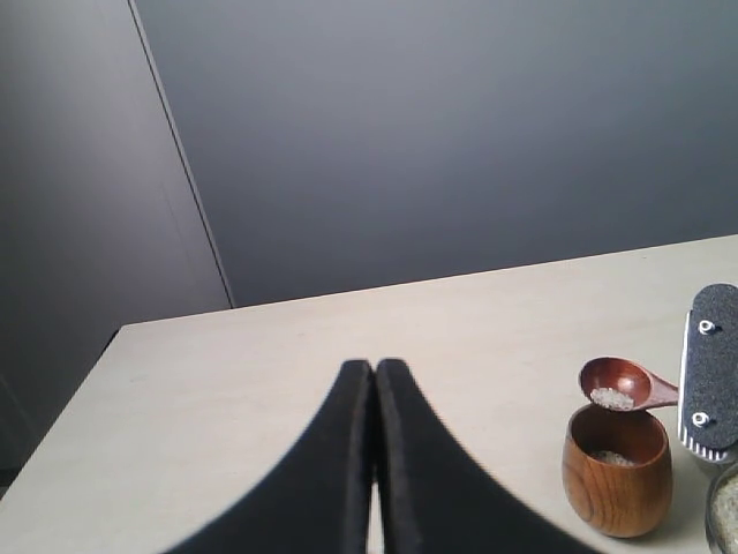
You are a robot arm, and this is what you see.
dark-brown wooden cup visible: Yes.
